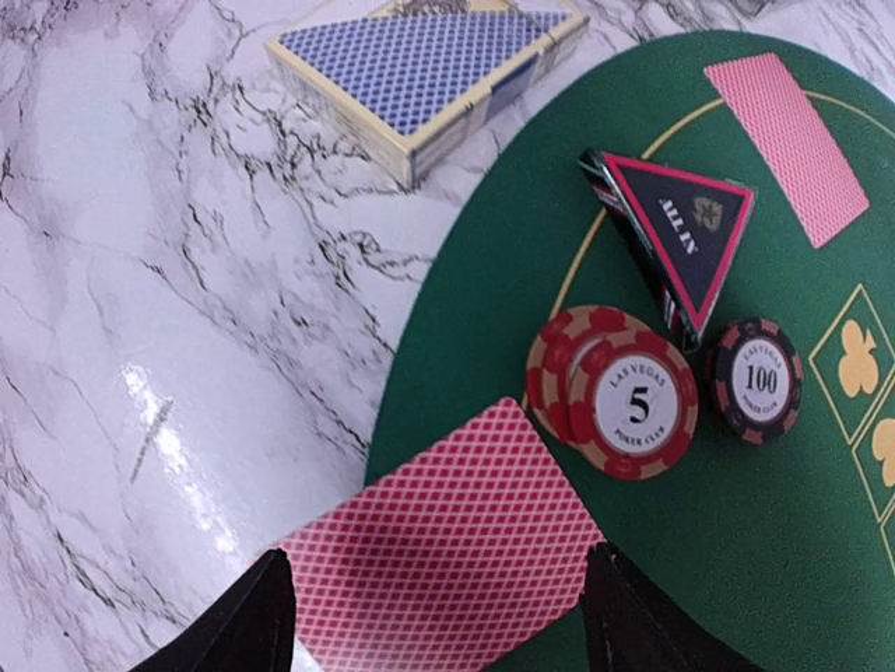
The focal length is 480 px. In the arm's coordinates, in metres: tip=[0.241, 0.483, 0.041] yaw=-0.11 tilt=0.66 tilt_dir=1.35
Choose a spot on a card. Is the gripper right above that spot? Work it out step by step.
Card: pixel (455, 559)
Where the gripper would land: (432, 547)
Error right in the image ≈ 0.005 m
Error up in the image ≈ -0.003 m
Image right, in the arm's axes = (cos(yaw), sin(yaw)) = (cos(-0.11), sin(-0.11)) = (0.994, -0.110)
Image up, in the arm's axes = (-sin(yaw), cos(yaw)) = (0.110, 0.994)
Move = error right * image right + error up * image up = 0.005 * (0.994, -0.110) + (-0.003) * (0.110, 0.994) = (0.005, -0.004) m
New position = tip + move = (0.241, 0.483) + (0.005, -0.004) = (0.246, 0.479) m
Length of the move = sqrt(0.005^2 + (-0.004)^2) = 0.006 m
Lined up (within 0.02 m)? 0.006 < 0.02, so yes
